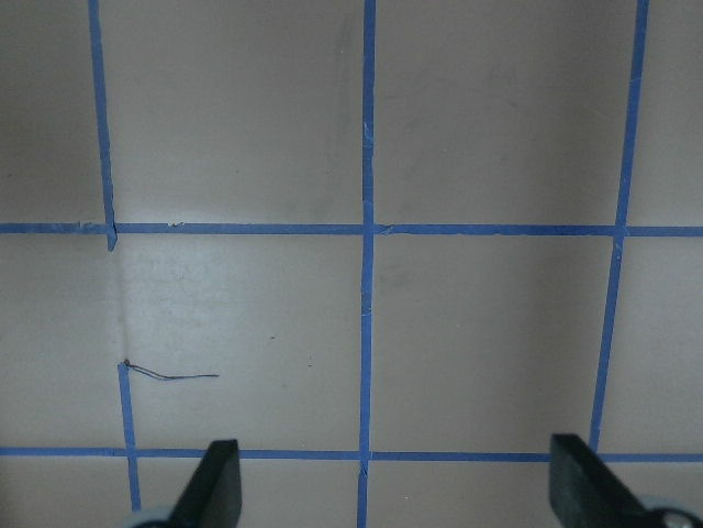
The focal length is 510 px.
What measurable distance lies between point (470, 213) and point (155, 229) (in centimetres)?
30.1

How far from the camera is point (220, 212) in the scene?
48.4cm

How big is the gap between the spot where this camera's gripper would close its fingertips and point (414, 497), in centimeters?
44.1

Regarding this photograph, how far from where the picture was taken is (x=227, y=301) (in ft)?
1.654

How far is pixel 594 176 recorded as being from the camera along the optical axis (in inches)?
18.60

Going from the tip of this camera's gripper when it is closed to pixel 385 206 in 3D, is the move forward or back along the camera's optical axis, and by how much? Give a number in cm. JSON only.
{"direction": "forward", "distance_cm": 32.1}

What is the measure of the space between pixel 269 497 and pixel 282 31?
1.545 ft

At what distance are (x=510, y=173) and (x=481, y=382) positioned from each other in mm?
210

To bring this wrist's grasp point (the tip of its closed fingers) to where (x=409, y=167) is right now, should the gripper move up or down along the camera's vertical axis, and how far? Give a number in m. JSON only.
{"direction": "up", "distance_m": 0.148}

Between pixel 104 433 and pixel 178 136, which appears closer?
pixel 178 136

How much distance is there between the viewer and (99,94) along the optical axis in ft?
1.511

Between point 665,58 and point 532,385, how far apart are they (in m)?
0.327

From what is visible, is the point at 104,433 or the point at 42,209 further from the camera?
the point at 104,433

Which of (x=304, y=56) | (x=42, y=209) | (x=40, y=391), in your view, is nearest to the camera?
(x=304, y=56)

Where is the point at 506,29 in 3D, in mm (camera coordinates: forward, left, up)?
(444, -134, 206)

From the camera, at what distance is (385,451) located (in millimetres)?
540

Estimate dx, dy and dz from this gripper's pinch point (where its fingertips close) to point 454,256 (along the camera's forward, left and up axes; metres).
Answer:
(0.331, -0.085, 0.066)

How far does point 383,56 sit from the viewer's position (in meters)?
0.450

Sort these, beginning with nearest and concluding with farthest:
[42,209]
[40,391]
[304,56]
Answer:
1. [304,56]
2. [42,209]
3. [40,391]

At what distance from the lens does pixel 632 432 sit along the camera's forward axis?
1.745ft

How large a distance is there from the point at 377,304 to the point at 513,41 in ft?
0.879

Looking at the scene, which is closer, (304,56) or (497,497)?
(304,56)

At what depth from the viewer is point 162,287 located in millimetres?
502

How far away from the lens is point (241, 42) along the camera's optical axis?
1.474 ft

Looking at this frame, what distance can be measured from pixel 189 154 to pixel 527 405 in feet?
1.367

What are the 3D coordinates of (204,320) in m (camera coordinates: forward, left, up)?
(0.509, 0.148, -0.055)

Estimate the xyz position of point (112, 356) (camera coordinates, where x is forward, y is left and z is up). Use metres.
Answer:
(0.517, 0.244, -0.092)
